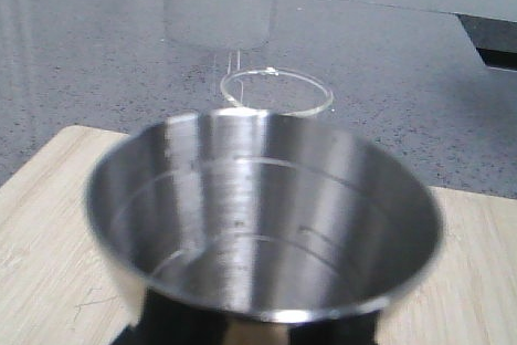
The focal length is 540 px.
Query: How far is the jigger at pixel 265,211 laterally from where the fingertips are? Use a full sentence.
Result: The off-center distance of the jigger at pixel 265,211 from the gripper centerline is 0.4 centimetres to the right.
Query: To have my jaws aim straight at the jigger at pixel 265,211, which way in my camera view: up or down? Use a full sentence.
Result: In the wrist camera image, pointing straight at the jigger at pixel 265,211 requires the gripper to move up.
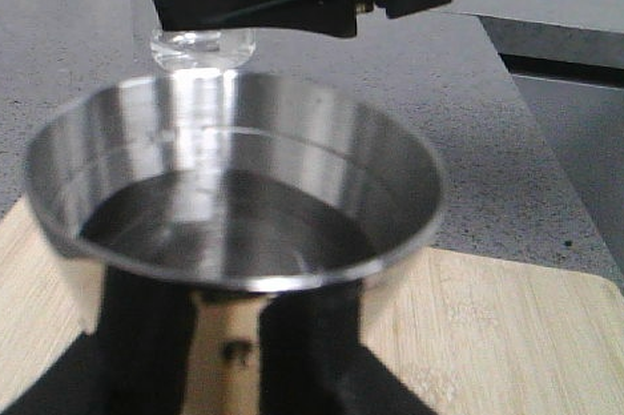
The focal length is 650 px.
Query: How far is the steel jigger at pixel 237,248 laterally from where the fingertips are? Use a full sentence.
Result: The off-center distance of the steel jigger at pixel 237,248 from the gripper centerline is 0.3 centimetres to the right.
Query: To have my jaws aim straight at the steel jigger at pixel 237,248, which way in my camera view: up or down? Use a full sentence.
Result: In the wrist camera image, pointing straight at the steel jigger at pixel 237,248 requires the gripper to move up.
